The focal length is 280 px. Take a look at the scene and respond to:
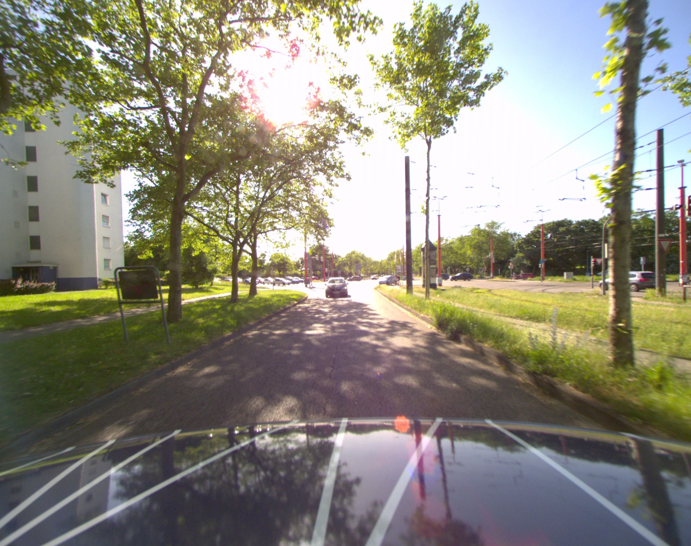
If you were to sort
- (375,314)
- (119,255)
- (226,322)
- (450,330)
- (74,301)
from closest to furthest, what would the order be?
(450,330)
(226,322)
(375,314)
(74,301)
(119,255)

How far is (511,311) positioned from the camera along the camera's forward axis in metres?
10.1

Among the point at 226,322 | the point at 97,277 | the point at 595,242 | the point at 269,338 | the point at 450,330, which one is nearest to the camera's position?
the point at 450,330

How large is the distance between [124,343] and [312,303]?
1208 cm

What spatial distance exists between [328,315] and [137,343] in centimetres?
700

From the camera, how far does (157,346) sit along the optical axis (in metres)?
6.17

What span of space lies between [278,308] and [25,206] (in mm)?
29949

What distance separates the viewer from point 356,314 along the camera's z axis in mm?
12308

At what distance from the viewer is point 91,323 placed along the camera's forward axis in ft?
35.8

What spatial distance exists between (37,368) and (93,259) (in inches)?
1207

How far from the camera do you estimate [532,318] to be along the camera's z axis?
8.64m

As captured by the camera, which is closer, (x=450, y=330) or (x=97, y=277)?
(x=450, y=330)

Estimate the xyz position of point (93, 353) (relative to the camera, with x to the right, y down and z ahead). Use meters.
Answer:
(-5.38, 1.73, 5.94)

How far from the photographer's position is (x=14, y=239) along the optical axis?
24730 mm

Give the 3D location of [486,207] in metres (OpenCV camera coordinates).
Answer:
(7.81, -3.60, 15.43)

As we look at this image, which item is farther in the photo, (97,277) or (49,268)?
(97,277)

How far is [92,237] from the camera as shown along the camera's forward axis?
2816 cm

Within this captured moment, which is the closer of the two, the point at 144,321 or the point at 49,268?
the point at 144,321

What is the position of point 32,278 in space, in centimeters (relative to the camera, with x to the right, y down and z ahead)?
(-2926, 54, 2608)

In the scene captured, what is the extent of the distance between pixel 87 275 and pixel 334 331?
3117 centimetres

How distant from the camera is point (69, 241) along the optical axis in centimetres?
2623

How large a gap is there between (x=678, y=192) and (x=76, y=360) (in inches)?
1846

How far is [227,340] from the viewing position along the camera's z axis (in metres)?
7.18
